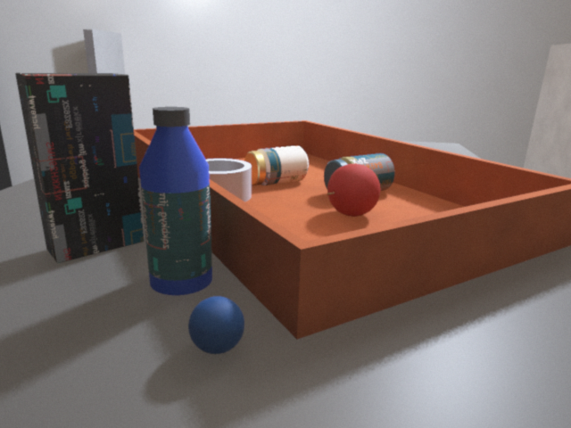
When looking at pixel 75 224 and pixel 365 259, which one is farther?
pixel 75 224

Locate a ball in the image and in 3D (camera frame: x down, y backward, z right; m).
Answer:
[216,325], at (0.074, -0.279, -0.046)

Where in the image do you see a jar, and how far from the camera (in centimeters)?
(277,165), 67.7 centimeters

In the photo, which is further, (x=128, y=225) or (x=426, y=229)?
(x=128, y=225)

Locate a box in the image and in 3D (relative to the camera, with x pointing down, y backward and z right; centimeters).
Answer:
(82, 160), at (-5.3, -41.0, -20.1)

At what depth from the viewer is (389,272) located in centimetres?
34.9

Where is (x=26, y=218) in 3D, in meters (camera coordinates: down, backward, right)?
(0.006, -0.536, -0.336)

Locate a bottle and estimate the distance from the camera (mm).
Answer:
(176, 206), 343 mm

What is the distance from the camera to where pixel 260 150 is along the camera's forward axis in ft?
2.258

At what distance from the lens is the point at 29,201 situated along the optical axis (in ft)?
1.966

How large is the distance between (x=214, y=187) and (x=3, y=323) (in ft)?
0.703

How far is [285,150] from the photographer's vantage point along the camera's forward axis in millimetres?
696

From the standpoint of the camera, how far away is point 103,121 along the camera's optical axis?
16.26 inches

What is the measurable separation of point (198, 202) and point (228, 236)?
0.212 ft

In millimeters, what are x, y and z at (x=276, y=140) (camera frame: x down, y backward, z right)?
(-164, -934, -21)

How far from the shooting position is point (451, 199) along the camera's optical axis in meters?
0.646

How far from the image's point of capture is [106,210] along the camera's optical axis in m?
0.439

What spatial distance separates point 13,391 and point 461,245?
1.205 feet

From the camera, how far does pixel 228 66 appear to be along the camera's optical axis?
274.1 centimetres

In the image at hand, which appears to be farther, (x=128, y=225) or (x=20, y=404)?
(x=128, y=225)

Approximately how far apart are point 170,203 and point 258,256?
0.085 meters
